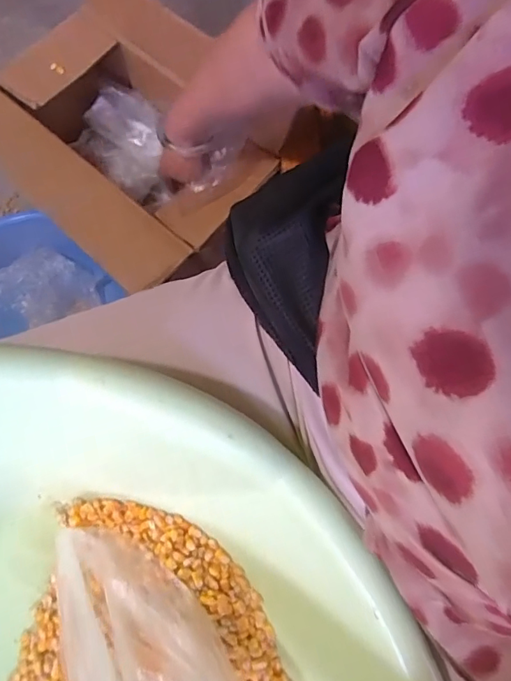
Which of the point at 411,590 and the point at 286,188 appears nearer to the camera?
the point at 411,590

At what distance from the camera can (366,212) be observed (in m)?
0.198

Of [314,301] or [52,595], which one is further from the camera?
[52,595]

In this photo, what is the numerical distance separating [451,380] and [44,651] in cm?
40.1

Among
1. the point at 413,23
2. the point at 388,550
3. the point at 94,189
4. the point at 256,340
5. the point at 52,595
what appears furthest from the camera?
the point at 94,189

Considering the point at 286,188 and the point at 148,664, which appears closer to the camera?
the point at 148,664

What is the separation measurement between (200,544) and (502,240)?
1.130ft

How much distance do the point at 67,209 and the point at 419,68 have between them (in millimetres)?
466

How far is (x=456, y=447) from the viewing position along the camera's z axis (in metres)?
0.184

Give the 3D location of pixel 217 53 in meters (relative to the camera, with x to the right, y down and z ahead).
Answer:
(-0.035, -0.261, 0.391)

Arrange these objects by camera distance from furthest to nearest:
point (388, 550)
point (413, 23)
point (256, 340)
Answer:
point (256, 340)
point (388, 550)
point (413, 23)

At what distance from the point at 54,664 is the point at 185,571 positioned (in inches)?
4.92

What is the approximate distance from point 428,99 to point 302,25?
0.133 metres

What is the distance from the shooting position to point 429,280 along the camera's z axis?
185mm

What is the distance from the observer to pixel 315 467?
1.172ft

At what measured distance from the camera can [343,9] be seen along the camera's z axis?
21.5cm

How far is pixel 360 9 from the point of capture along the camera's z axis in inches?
8.19

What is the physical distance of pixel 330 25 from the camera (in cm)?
22.7

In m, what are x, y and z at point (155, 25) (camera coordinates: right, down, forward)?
(-0.122, -0.386, 0.520)

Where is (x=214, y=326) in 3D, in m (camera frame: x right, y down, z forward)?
(-0.033, -0.015, 0.374)

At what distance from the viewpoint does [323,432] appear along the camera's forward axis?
1.140 ft

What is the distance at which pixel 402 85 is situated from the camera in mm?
191

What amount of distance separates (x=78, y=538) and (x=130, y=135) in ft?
1.759
